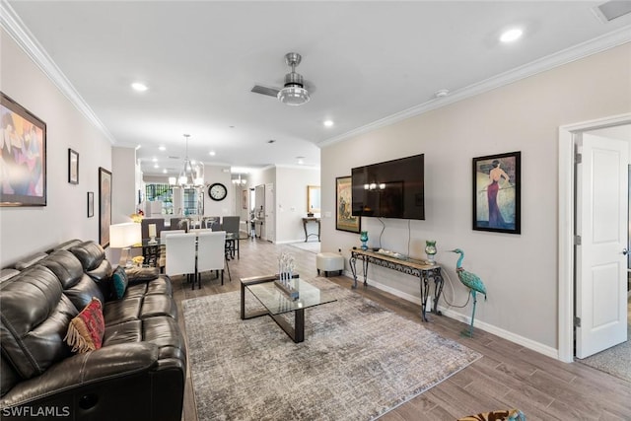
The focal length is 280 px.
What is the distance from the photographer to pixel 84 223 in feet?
12.1

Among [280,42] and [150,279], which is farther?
[150,279]

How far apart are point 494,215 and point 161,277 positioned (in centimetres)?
396

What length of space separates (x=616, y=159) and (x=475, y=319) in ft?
6.84

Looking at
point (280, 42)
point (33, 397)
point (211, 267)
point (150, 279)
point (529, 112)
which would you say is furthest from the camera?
point (211, 267)

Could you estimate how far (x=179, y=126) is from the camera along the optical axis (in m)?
4.62

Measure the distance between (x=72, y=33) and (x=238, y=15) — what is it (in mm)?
1303

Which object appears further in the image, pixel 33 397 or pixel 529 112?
pixel 529 112

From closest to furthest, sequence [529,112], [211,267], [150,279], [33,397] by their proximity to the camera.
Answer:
1. [33,397]
2. [529,112]
3. [150,279]
4. [211,267]

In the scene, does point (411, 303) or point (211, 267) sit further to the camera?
point (211, 267)

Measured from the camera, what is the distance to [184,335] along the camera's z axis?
117 inches

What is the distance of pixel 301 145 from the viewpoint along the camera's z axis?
6223 mm

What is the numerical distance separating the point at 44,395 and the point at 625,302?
4.51 meters

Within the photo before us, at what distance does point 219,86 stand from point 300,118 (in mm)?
1457

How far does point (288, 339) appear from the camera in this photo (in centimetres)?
286

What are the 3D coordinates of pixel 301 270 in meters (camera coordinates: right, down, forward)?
(-0.30, 1.25, 5.79)

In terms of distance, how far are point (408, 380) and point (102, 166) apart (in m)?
5.58

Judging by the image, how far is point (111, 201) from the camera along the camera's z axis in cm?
577

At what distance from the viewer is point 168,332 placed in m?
2.06

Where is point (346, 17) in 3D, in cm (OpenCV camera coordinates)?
(21, -133, 192)

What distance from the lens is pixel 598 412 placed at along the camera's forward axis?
188 centimetres

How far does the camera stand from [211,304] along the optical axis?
3873 mm

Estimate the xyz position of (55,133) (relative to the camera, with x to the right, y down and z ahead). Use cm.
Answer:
(-261, -77, 279)
